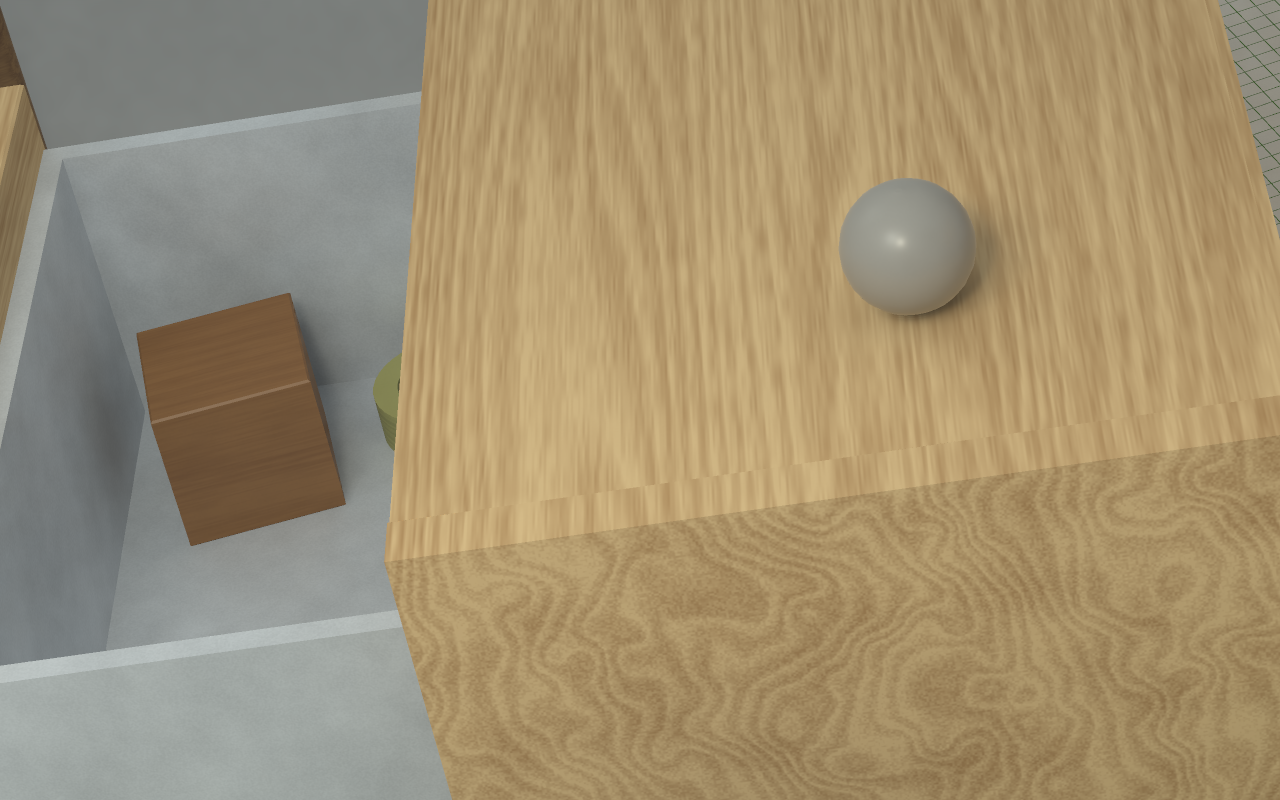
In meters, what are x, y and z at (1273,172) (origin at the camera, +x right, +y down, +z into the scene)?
(0.244, -0.088, 1.402)

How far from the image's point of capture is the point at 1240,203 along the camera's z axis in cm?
107.6

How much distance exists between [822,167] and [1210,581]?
0.640 ft

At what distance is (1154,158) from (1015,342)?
0.10m

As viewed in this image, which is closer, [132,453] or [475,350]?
[475,350]

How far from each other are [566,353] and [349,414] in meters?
0.29

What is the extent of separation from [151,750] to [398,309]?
29.4cm

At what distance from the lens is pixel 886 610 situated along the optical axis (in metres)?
1.02

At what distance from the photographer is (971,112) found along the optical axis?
1140 millimetres

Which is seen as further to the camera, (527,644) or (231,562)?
(231,562)

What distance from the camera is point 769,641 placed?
3.384 feet

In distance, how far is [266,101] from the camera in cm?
294.1

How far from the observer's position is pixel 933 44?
3.854 ft

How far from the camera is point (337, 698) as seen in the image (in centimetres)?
108.1

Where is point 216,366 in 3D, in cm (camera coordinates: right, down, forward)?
(-15.0, -1.2, 128.8)

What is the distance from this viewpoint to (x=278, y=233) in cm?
132.5

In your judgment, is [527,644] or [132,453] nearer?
[527,644]

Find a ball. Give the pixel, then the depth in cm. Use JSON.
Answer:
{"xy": [907, 246], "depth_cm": 103.4}
